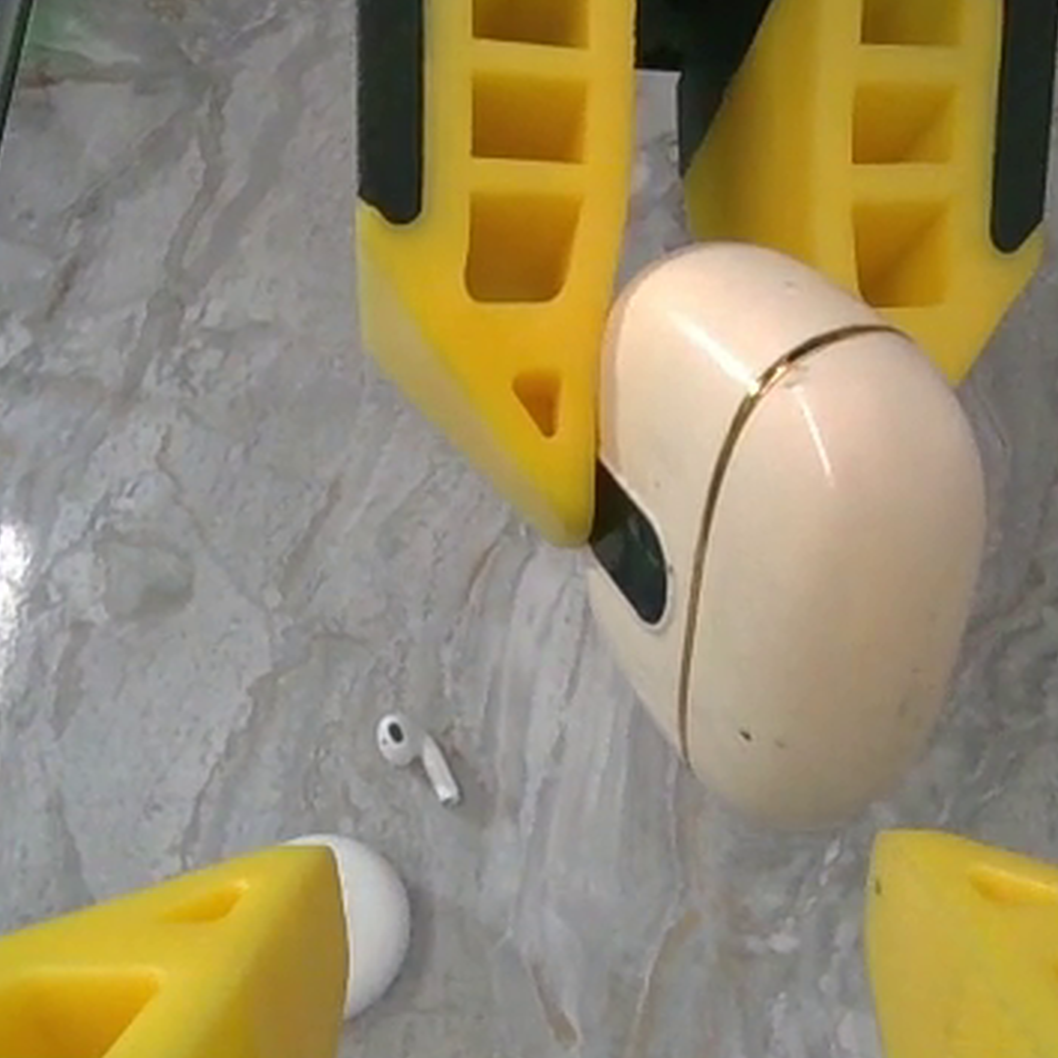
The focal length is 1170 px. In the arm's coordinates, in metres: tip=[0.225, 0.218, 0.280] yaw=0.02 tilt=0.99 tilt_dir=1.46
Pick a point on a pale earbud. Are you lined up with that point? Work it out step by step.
Pale earbud: at (398, 736)
Going straight down, the gripper lands at: (418, 1055)
Gap right in the picture ≈ -0.013 m
Gap up in the picture ≈ 0.087 m
Picture right, in the arm's axes = (cos(yaw), sin(yaw)) = (cos(0.02), sin(0.02)) = (1.000, 0.020)
Picture up, in the arm's axes = (-sin(yaw), cos(yaw)) = (-0.020, 1.000)
Move = gap right × picture right + gap up × picture up = -0.013 × (1.000, 0.020) + 0.087 × (-0.020, 1.000) = (-0.015, 0.087) m
New position = tip + move = (0.225, 0.218) + (-0.015, 0.087) = (0.210, 0.305) m
Distance to move = √((-0.015)² + 0.087²) = 0.088 m
Lined up (within 0.02 m)? 0.088 ≥ 0.02, so no
